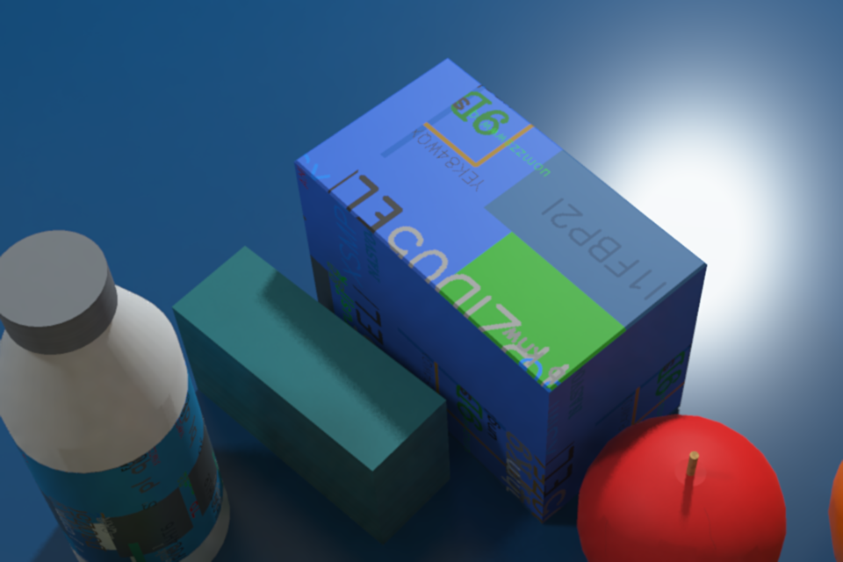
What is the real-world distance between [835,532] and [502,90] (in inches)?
9.22

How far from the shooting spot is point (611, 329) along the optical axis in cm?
42.7

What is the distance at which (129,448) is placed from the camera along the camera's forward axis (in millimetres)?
406

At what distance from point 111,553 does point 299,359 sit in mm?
82

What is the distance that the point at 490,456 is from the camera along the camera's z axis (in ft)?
1.590

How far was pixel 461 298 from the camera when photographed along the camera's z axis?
436 millimetres

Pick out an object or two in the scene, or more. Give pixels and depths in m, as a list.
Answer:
- bottle [104,408]: 0.395 m
- block [316,392]: 0.458 m

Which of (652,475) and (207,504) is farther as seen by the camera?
(207,504)

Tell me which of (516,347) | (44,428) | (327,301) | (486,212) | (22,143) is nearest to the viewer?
(44,428)

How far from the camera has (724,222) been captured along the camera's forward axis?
1.811 ft

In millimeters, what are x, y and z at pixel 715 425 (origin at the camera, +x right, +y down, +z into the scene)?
(88, 43, 446)

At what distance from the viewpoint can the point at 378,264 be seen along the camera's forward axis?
0.464 metres

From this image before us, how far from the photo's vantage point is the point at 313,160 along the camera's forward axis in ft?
1.536

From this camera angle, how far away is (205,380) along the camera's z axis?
0.506 m

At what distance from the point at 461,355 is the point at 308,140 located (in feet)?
0.531

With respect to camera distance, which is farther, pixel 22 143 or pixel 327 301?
pixel 22 143

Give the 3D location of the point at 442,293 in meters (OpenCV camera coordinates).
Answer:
(0.006, 0.004, 0.437)

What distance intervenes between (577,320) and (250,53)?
24.0cm
